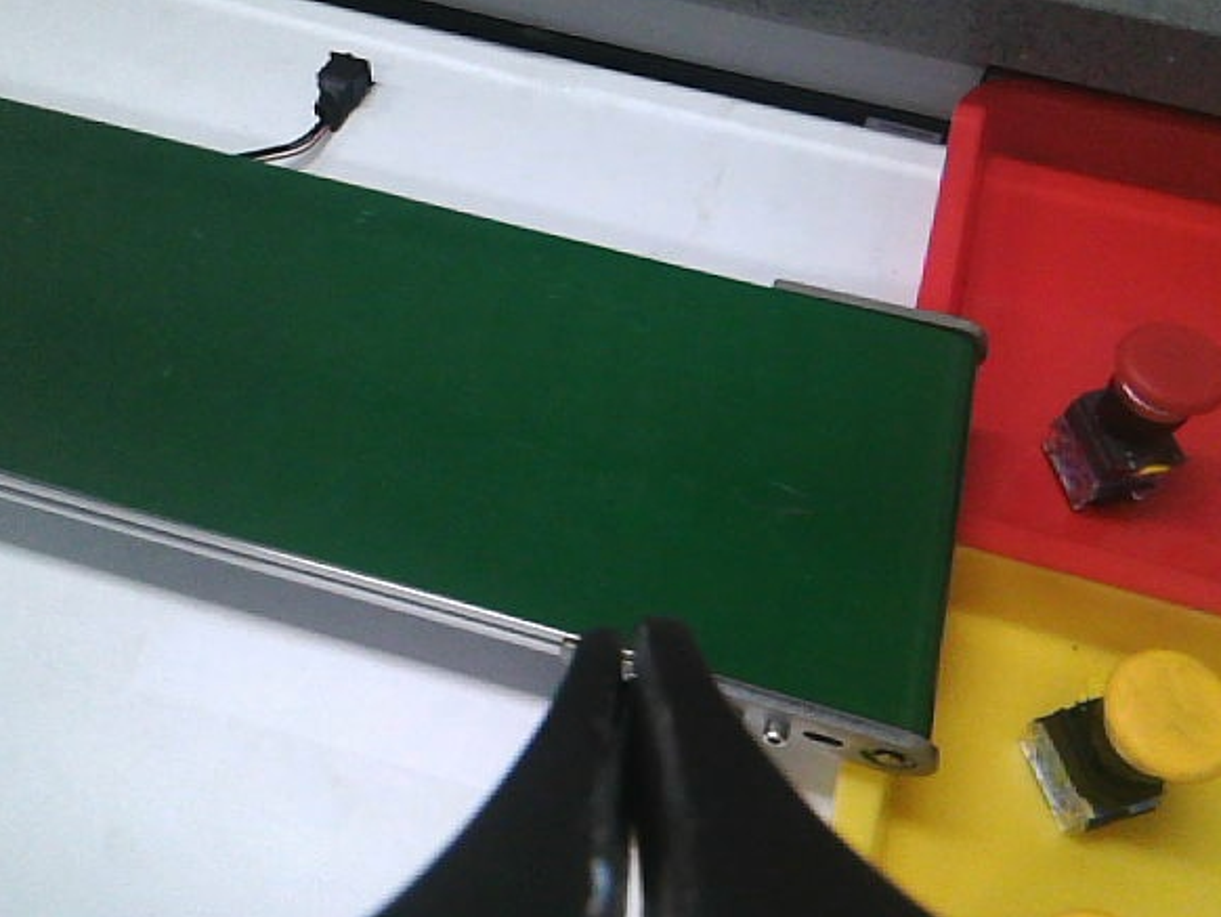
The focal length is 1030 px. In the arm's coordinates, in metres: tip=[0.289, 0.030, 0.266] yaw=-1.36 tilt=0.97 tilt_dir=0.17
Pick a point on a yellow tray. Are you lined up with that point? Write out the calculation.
Yellow tray: pixel (1205, 873)
Going straight down, the gripper lands: below the picture
Gap right in the picture ≈ 0.192 m
Gap up in the picture ≈ 0.031 m
Picture right, in the arm's axes = (cos(yaw), sin(yaw)) = (cos(-1.36), sin(-1.36)) = (0.209, -0.978)
Picture up, in the arm's axes = (-sin(yaw), cos(yaw)) = (0.978, 0.209)
Move = gap right × picture right + gap up × picture up = 0.192 × (0.209, -0.978) + 0.031 × (0.978, 0.209) = (0.070, -0.181) m
Target = tip + move = (0.289, 0.030) + (0.070, -0.181) = (0.359, -0.151) m
Length of the move = √(0.070² + (-0.181)²) = 0.194 m
Lined up (within 0.02 m)? 0.194 ≥ 0.02, so no
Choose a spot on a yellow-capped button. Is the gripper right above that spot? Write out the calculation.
Yellow-capped button: pixel (1171, 716)
Going straight down, the gripper lands: below the picture
Gap right in the picture ≈ 0.153 m
Gap up in the picture ≈ 0.057 m
Picture right, in the arm's axes = (cos(yaw), sin(yaw)) = (cos(-1.36), sin(-1.36)) = (0.209, -0.978)
Picture up, in the arm's axes = (-sin(yaw), cos(yaw)) = (0.978, 0.209)
Move = gap right × picture right + gap up × picture up = 0.153 × (0.209, -0.978) + 0.057 × (0.978, 0.209) = (0.088, -0.138) m
Target = tip + move = (0.289, 0.030) + (0.088, -0.138) = (0.377, -0.108) m
Length of the move = √(0.088² + (-0.138)²) = 0.164 m
Lined up (within 0.02 m)? 0.164 ≥ 0.02, so no
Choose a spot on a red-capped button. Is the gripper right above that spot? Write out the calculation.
Red-capped button: pixel (1171, 370)
Going straight down, the gripper lands: below the picture
Gap right in the picture ≈ 0.187 m
Gap up in the picture ≈ 0.174 m
Picture right, in the arm's axes = (cos(yaw), sin(yaw)) = (cos(-1.36), sin(-1.36)) = (0.209, -0.978)
Picture up, in the arm's axes = (-sin(yaw), cos(yaw)) = (0.978, 0.209)
Move = gap right × picture right + gap up × picture up = 0.187 × (0.209, -0.978) + 0.174 × (0.978, 0.209) = (0.209, -0.147) m
Target = tip + move = (0.289, 0.030) + (0.209, -0.147) = (0.498, -0.117) m
Length of the move = √(0.209² + (-0.147)²) = 0.256 m
Lined up (within 0.02 m)? 0.256 ≥ 0.02, so no
